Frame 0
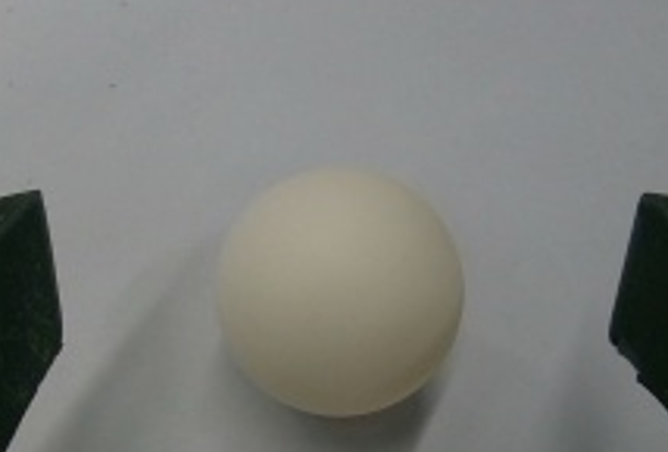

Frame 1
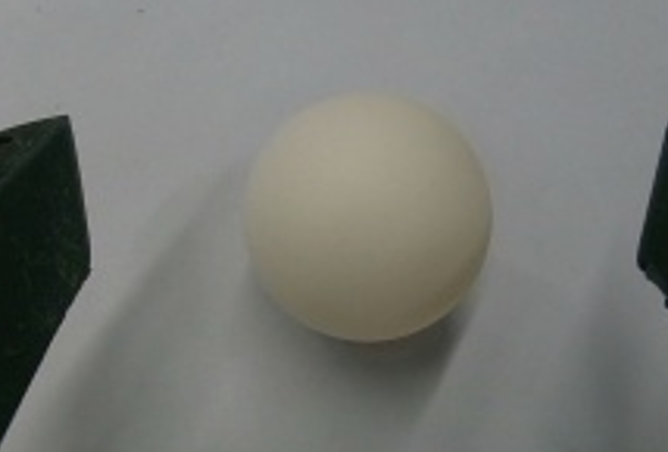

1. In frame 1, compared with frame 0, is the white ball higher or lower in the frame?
higher
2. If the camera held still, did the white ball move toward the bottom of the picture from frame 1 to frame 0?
yes
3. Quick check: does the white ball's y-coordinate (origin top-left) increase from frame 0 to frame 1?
no
